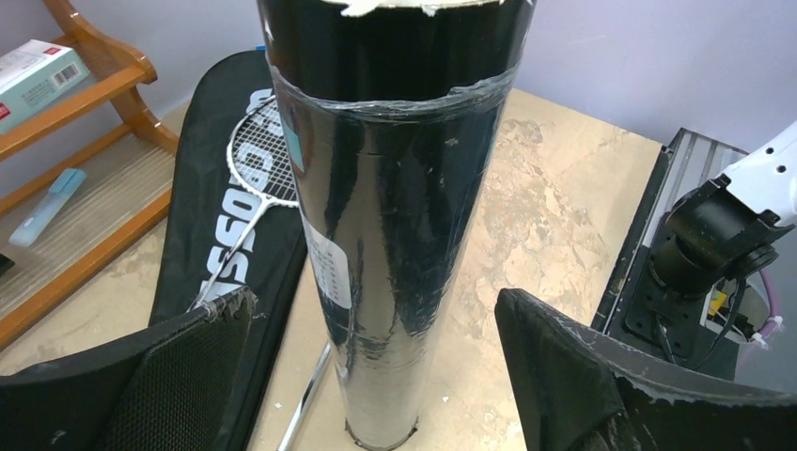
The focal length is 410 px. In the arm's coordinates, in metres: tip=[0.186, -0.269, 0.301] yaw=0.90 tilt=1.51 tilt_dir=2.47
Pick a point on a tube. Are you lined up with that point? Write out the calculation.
Tube: pixel (394, 75)
Spot straight below the gripper: (383, 297)
Gap right in the picture ≈ 0.005 m
Gap up in the picture ≈ 0.000 m
Picture right, in the arm's axes = (cos(yaw), sin(yaw)) = (cos(0.90), sin(0.90)) = (0.622, 0.783)
Picture up, in the arm's axes = (-sin(yaw), cos(yaw)) = (-0.783, 0.622)
Move = gap right * picture right + gap up * picture up = 0.005 * (0.622, 0.783) + 0.000 * (-0.783, 0.622) = (0.003, 0.004) m
Target = tip + move = (0.186, -0.269) + (0.003, 0.004) = (0.189, -0.265) m
Distance to move = sqrt(0.003^2 + 0.004^2) = 0.005 m
Lined up (within 0.02 m)? 0.005 < 0.02, so yes
